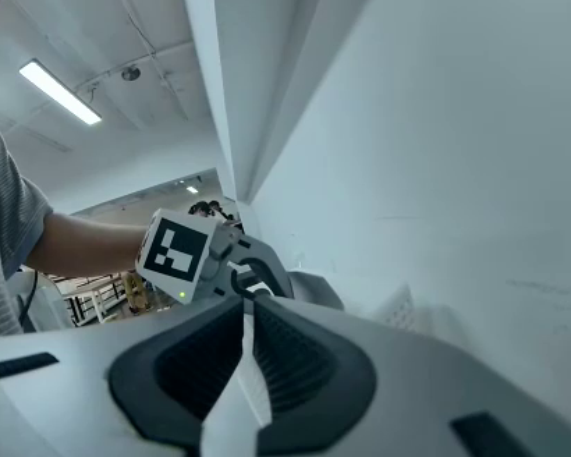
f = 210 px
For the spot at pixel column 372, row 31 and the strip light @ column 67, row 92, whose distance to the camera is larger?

The strip light @ column 67, row 92

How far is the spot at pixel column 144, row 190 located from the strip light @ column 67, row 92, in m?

1.964 m

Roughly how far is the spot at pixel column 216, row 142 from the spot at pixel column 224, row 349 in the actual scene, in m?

3.699 m

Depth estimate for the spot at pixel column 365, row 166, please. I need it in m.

0.330 m

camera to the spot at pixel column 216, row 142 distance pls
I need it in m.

3.267 m

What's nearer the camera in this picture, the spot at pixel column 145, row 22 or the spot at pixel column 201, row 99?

The spot at pixel column 145, row 22

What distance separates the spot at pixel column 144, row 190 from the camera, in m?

2.963 m

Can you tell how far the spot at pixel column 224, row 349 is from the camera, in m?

0.093 m

